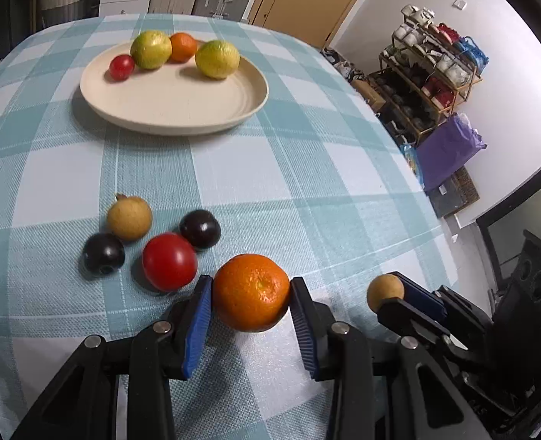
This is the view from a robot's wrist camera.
red tomato in frame: True.
cream plate position in the image: (180, 99)
the point at (133, 126) z-depth: 144 millimeters.
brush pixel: Brush not found.
closer: the point at (52, 179) or the shoe rack: The point at (52, 179).
orange position in the image: (250, 291)
